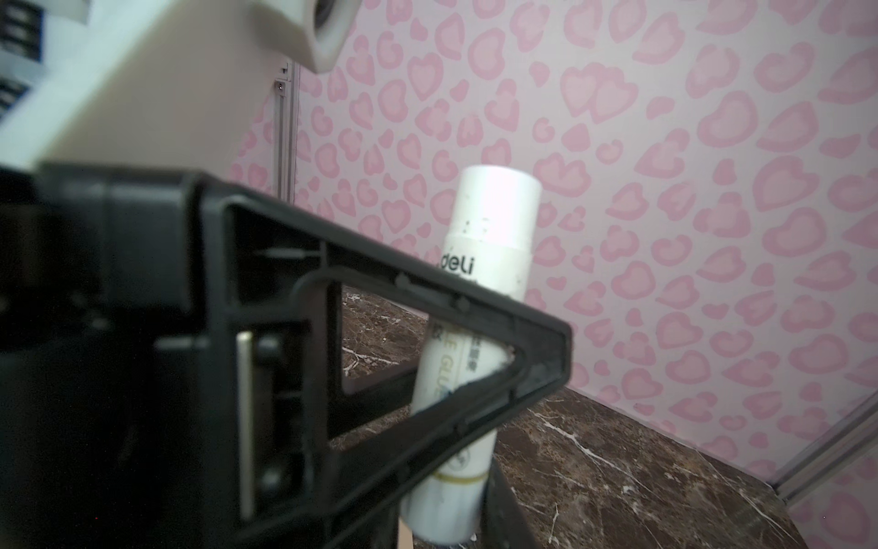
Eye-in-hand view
Please give the three-axis offset from the jaws to the white glue stick. right by 1.4 cm; up by 5.7 cm; forward by 0.9 cm
